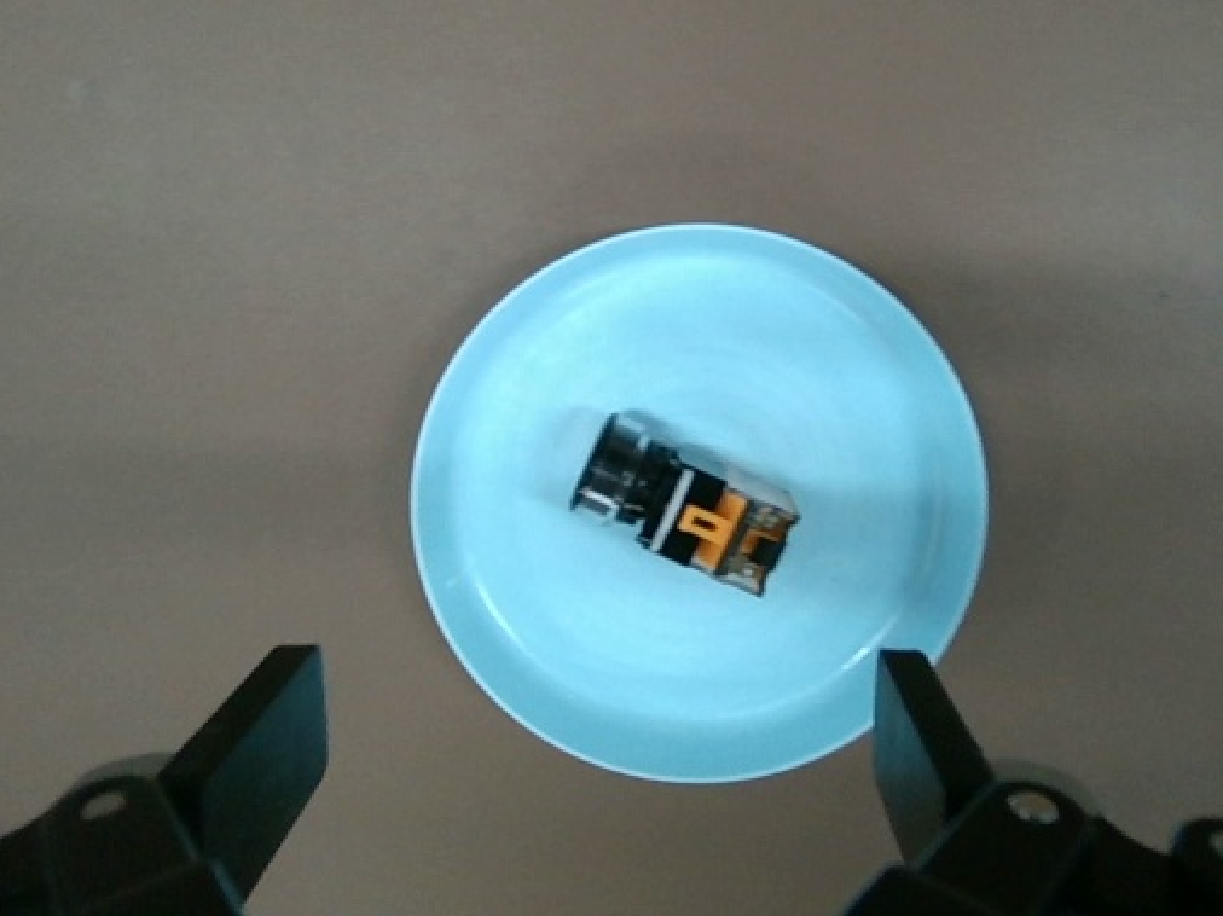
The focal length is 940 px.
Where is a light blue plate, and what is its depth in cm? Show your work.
Location: (764, 354)
Opposite edges: (500, 703), (892, 299)
Size in pixels = √((892 - 500)² + (703 - 299)²) = 563 px
Actual size ≈ 18.5 cm
Depth = focal length × actual size / size in pixels = 940 × 18.5 / 563 = 30.9 cm
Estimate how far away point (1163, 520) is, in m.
0.32
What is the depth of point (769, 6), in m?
0.30
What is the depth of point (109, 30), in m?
0.31
